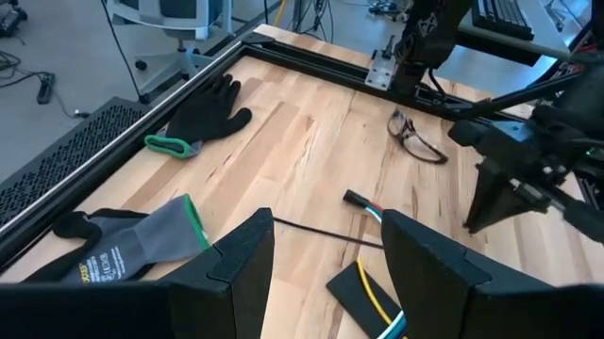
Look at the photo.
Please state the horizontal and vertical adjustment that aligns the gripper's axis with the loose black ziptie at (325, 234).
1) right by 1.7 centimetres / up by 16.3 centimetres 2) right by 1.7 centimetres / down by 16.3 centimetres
2
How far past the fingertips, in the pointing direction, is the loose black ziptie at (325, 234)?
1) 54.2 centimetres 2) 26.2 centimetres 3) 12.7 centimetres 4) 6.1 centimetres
2
